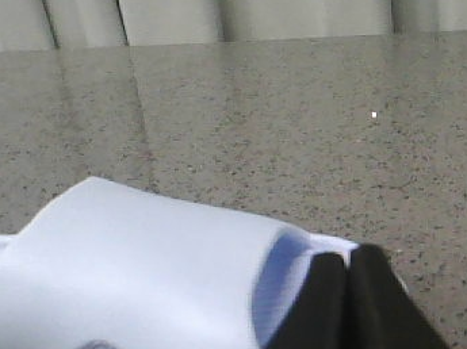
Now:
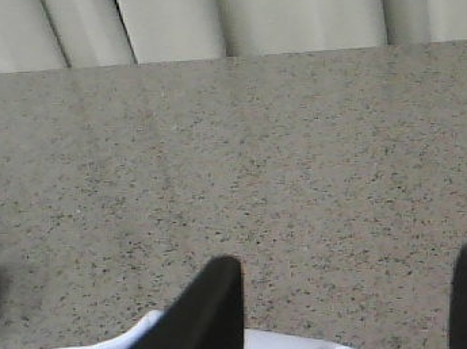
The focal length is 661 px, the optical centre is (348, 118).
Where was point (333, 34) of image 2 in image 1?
[336, 21]
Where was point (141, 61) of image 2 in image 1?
[133, 44]
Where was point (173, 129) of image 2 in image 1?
[156, 92]
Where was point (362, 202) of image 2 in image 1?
[354, 145]
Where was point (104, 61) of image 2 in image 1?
[95, 44]
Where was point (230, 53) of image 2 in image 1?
[228, 39]
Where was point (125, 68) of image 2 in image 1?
[115, 48]
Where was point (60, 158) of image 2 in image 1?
[29, 113]
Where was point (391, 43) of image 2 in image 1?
[398, 31]
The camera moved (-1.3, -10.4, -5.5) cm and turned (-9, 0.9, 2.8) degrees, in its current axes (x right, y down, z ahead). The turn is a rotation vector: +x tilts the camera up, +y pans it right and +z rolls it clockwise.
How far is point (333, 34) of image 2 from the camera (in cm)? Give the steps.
In image 1: (336, 21)
Lens distortion: small
With the camera's turn undone = (336, 21) rotated by (9, -0.9, -2.8) degrees = (317, -88)
Disparity in y = -88 - 34 = -122 px
Pixels from centre = -88 - 118 = -206 px
Depth = (focal length * move down - pixels from centre * move ahead) / disparity = (661 * (-10.4) - (-206) * (-5.5)) / (-122) = (-6874.4 - 1133) / (-122) = -8007.4 / (-122) = 65.6 cm
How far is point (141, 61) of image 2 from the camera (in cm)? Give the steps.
In image 1: (133, 44)
Lens distortion: small
With the camera's turn undone = (133, 44) rotated by (9, -0.9, -2.8) degrees = (109, -53)
Disparity in y = -53 - 61 = -114 px
Pixels from centre = -53 - 118 = -171 px
Depth = (focal length * move down - pixels from centre * move ahead) / disparity = (661 * (-10.4) - (-171) * (-5.5)) / (-114) = (-6874.4 - 940.5) / (-114) = -7814.9 / (-114) = 68.6 cm
